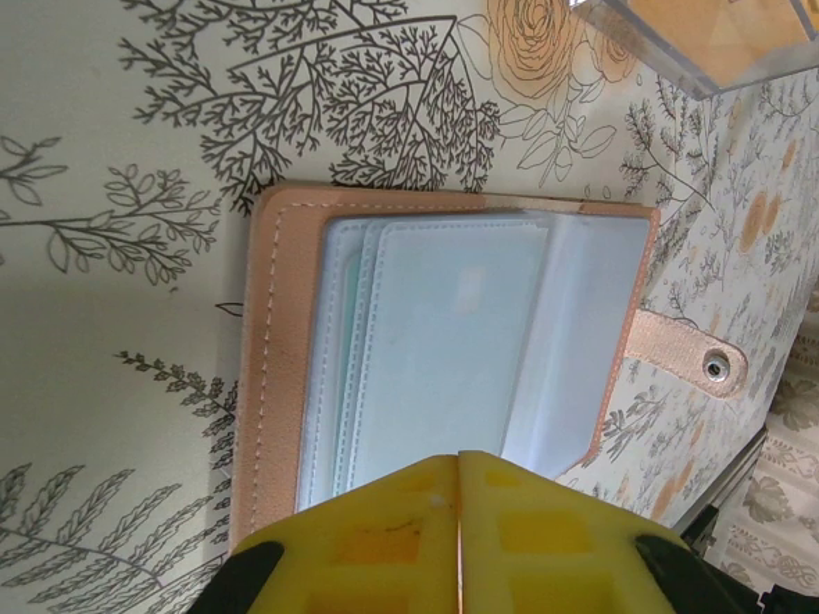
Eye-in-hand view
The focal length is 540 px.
distance from camera to the card holder located at (421, 322)? 4.5 in
How far are the gripper fingertips from the tan leather cover located at (292, 218)? 2.1 in
Before grasping the card holder located at (421, 322), what lateral and vertical alignment move is needed? left 0.3 in, up 0.5 in
